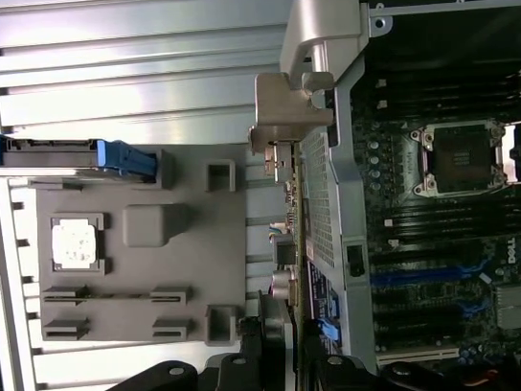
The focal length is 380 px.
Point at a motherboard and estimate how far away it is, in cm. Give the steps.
Position in the image: (461, 148)
Endpoints: (458, 69), (469, 363)
Span in the image = sqrt((469 - 458)^2 + (363 - 69)^2) = 294 px
Real span ≈ 30.1 cm
Distance from the camera = focal length * real span / span in the image = 380 * 30.1 / 294 = 38.9 cm
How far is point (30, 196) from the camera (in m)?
0.398
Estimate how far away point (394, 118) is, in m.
0.377
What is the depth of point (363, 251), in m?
0.237
